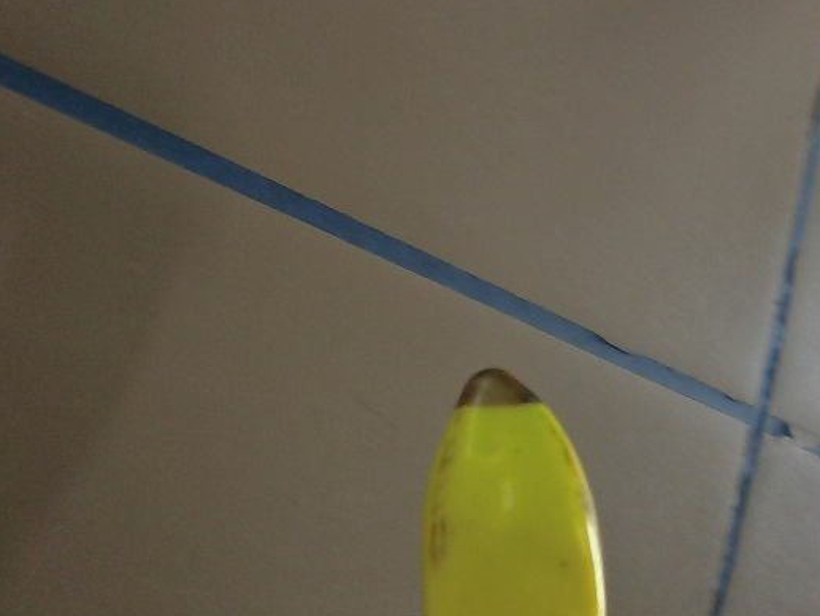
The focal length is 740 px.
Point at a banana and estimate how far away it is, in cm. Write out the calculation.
Pixel: (511, 550)
Endpoints: (425, 507), (592, 507)
Size in pixels = 592 - 425 = 167 px
True size ≈ 3.0 cm
Depth = focal length · true size / size in pixels = 740 · 3.0 / 167 = 13.3 cm
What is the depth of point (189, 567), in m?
0.266
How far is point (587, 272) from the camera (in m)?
0.349
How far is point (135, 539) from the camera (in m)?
0.258
